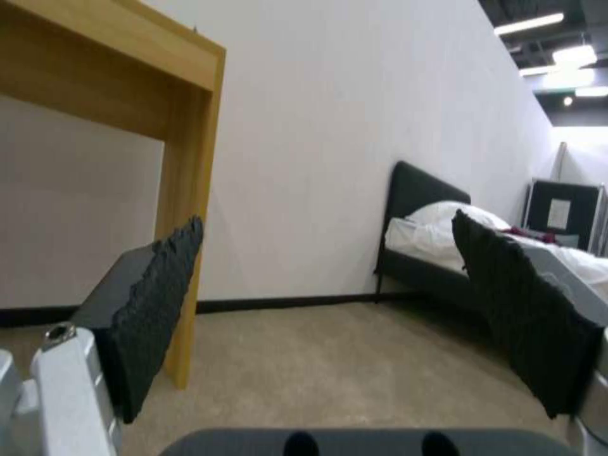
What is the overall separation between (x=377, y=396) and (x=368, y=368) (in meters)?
0.19

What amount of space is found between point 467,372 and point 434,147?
5.013ft

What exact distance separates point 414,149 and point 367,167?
0.58 meters

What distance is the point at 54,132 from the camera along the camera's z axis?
105.2 cm

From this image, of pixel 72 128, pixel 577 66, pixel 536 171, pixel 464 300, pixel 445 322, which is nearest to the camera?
pixel 72 128

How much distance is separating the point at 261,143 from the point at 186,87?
1.833 feet

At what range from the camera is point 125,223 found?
1227 millimetres

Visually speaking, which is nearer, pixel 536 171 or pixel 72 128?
pixel 72 128

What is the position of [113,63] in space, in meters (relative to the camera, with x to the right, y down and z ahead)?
(-0.651, -0.424, 1.054)

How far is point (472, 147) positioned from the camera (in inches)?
122.41

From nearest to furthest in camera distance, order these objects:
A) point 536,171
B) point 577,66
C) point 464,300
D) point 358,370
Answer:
1. point 358,370
2. point 464,300
3. point 536,171
4. point 577,66

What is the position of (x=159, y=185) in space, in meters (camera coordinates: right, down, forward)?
(-0.565, -0.126, 1.206)

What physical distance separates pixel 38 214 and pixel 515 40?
813.6 centimetres

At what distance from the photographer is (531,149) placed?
14.300 feet

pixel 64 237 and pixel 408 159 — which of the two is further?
pixel 408 159

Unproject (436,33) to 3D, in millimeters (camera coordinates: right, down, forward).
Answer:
(1032, -1145, 2403)

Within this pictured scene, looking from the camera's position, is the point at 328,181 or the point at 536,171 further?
the point at 536,171

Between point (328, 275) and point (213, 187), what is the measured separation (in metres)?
0.90

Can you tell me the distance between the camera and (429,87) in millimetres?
2454

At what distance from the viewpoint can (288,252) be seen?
177.3 cm

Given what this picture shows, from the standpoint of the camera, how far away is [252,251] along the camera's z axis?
161.7 centimetres

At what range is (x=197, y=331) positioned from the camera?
1.31 metres

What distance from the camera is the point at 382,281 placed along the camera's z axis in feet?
7.82
